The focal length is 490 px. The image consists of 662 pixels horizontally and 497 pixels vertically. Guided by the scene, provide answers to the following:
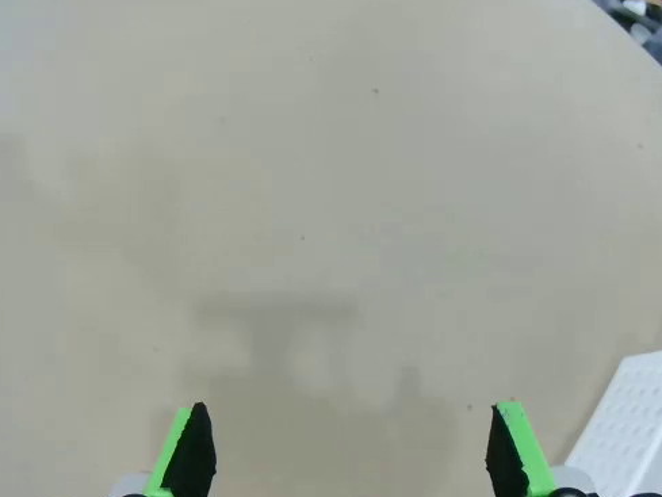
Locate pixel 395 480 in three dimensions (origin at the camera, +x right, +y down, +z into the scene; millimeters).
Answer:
(34, 122, 240)

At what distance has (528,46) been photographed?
303mm

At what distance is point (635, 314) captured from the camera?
0.276 meters

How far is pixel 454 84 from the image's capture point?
0.288 metres

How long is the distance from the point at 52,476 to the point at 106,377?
6.7cm

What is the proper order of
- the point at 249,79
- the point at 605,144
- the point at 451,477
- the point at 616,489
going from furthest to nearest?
1. the point at 605,144
2. the point at 249,79
3. the point at 451,477
4. the point at 616,489

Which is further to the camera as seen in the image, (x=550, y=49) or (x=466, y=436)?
(x=550, y=49)

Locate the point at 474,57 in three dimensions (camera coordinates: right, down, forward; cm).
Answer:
(9.1, -12.5, 29.5)

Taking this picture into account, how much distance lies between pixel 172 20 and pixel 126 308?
17.4 centimetres

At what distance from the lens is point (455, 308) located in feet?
0.857

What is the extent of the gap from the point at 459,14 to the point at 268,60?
134mm

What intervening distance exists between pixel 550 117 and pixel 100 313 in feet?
0.967

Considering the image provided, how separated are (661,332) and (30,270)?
1.287 feet

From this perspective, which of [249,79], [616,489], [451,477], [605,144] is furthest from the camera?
[605,144]

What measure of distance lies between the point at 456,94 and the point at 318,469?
0.757 feet

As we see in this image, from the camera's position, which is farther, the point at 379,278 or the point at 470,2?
the point at 470,2

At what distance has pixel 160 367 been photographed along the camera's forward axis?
0.236m

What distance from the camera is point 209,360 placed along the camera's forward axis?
240 millimetres

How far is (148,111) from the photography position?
10.23 inches

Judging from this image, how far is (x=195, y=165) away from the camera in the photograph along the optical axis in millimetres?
257

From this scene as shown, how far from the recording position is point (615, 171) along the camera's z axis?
11.59 inches

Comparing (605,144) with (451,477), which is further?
(605,144)

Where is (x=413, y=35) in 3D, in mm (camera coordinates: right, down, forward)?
(51, -136, 291)
